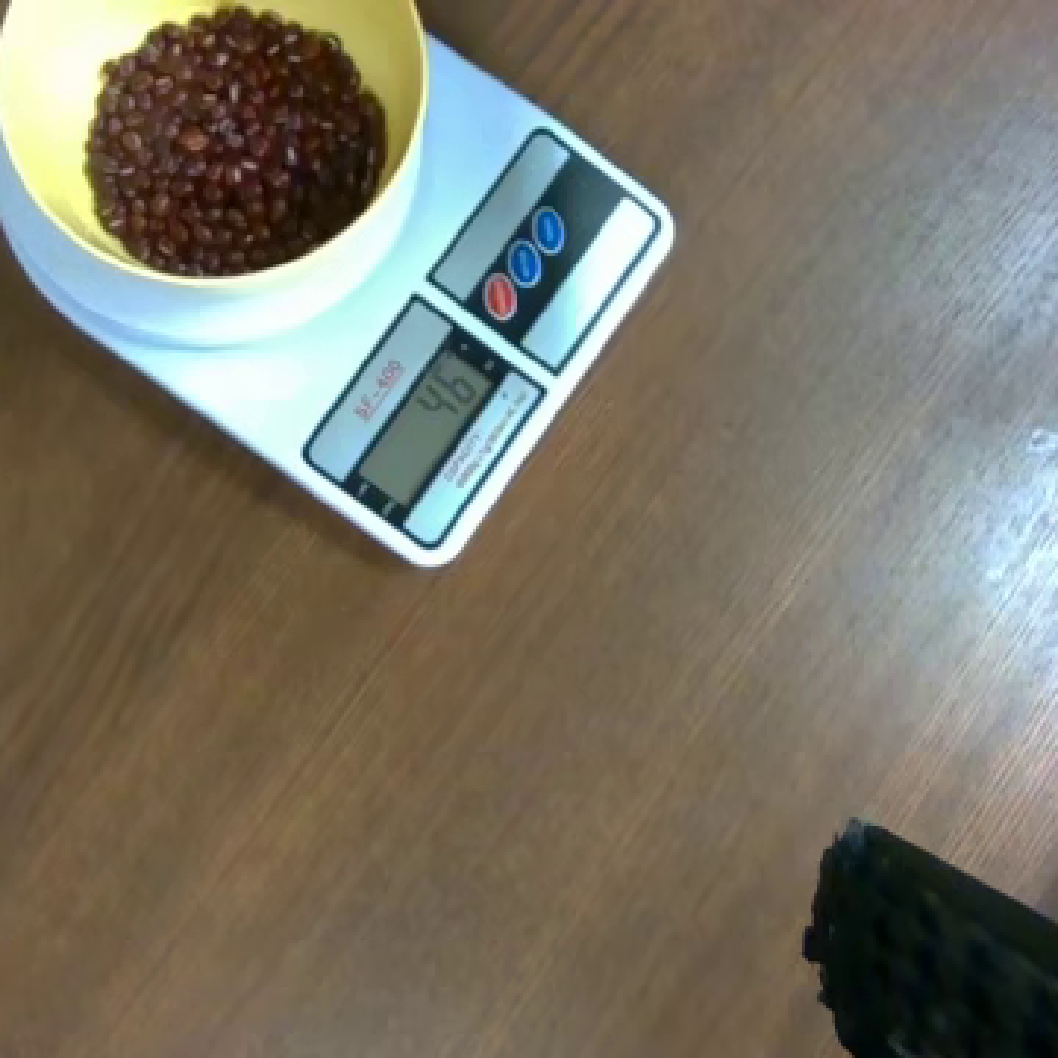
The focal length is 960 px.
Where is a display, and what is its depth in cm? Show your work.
Location: (451, 395)
Edges: (383, 489), (469, 366)
Span in pixels = √((469 - 383)² + (489 - 366)²) = 150 px
True span ≈ 5.0 cm
Depth = focal length · true span / span in pixels = 960 · 5.0 / 150 = 32.0 cm
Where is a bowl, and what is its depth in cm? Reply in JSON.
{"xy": [142, 295], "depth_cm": 27.1}
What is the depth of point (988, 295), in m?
0.345
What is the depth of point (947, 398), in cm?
34.1
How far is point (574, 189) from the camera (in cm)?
32.6
